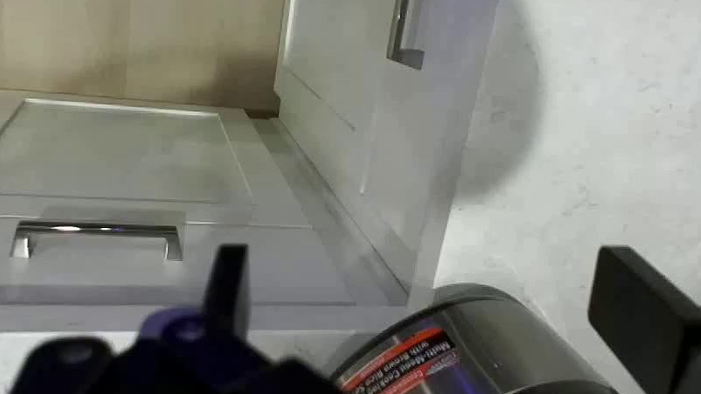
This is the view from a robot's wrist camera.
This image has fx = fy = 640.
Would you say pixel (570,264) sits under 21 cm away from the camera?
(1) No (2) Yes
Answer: 1
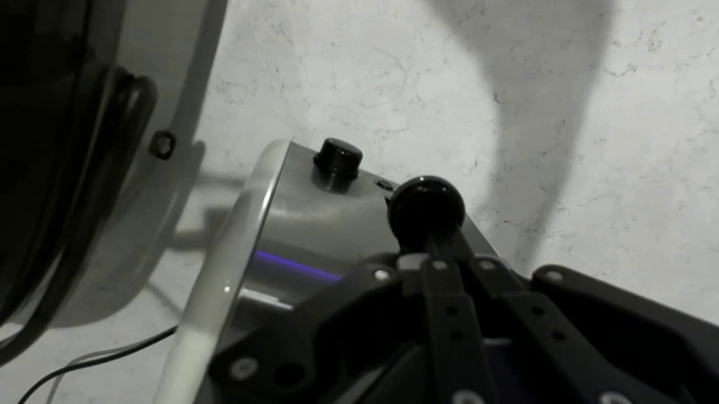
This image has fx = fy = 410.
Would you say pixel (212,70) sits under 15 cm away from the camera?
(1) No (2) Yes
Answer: 1
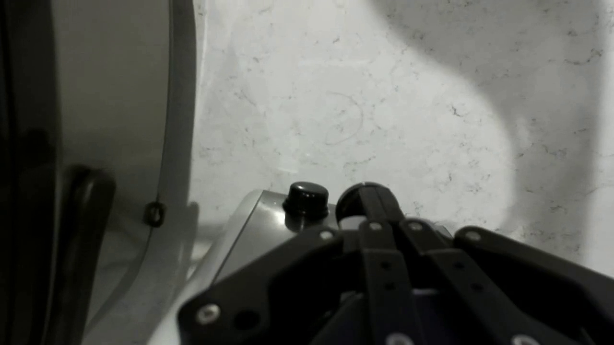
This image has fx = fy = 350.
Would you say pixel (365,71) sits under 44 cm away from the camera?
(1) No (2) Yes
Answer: 2
